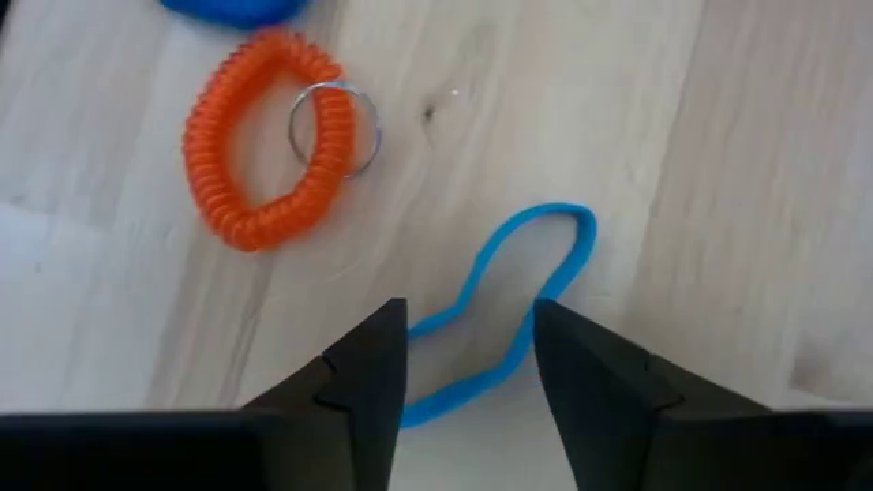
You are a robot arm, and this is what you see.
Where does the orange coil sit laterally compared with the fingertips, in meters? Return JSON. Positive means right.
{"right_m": -0.052}

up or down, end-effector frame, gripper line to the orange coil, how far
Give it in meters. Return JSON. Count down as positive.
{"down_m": -0.061}

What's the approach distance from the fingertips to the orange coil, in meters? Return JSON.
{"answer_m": 0.031}

